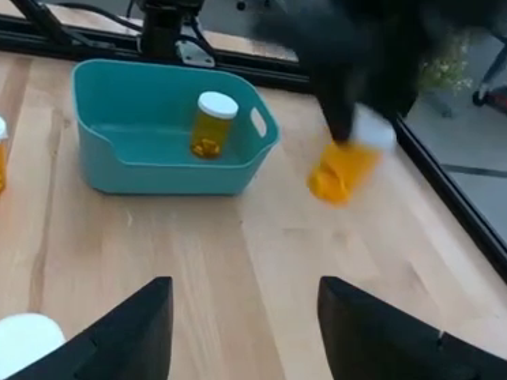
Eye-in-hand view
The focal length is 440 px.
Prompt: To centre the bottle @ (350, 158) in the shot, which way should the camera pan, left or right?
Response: right

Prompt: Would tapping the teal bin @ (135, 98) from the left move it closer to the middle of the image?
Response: yes

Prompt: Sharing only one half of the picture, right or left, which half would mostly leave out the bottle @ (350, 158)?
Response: left

